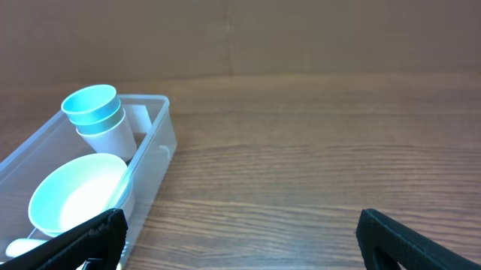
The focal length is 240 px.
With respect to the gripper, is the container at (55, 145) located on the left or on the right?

Easy: left.

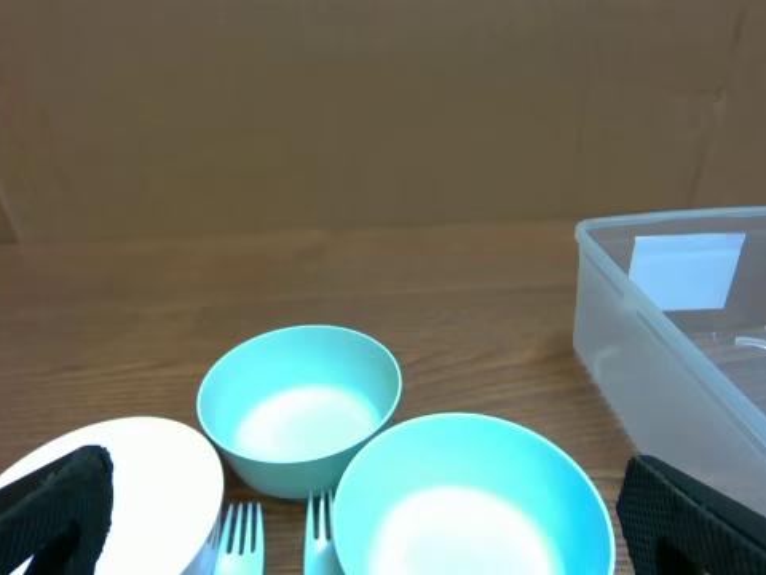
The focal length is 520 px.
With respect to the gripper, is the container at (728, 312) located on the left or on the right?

Easy: right.

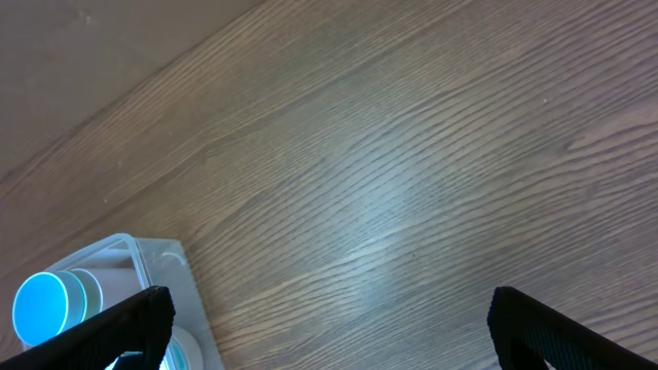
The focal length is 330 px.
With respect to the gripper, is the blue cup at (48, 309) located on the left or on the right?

Easy: left.

